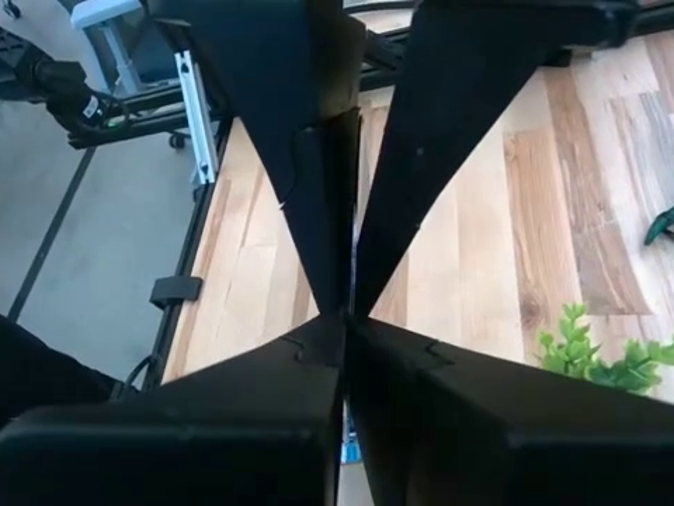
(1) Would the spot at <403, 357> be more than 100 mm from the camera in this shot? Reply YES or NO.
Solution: NO
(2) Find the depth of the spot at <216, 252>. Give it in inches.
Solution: 19 in
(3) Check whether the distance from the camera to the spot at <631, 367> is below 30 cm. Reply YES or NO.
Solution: YES
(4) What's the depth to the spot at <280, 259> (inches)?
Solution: 18 in
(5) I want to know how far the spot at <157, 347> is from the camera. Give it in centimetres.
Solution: 45 cm
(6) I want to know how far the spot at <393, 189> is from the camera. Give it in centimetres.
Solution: 9 cm
